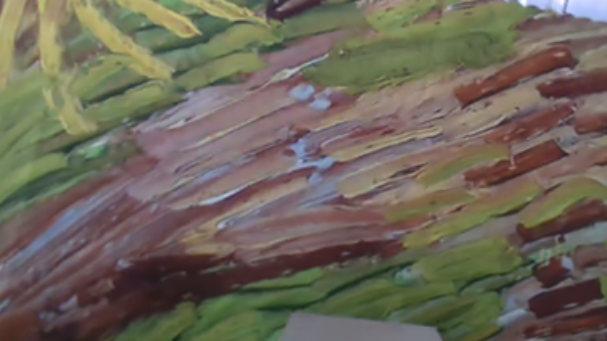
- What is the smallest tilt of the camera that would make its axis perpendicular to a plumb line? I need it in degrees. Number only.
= 85
